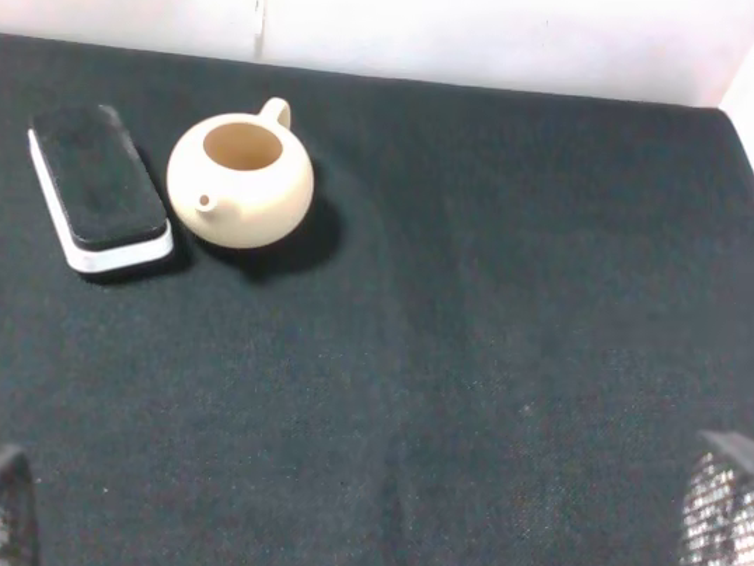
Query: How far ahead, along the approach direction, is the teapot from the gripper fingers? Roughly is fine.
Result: Roughly 0.35 meters
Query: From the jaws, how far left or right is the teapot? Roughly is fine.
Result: 0.05 meters to the left
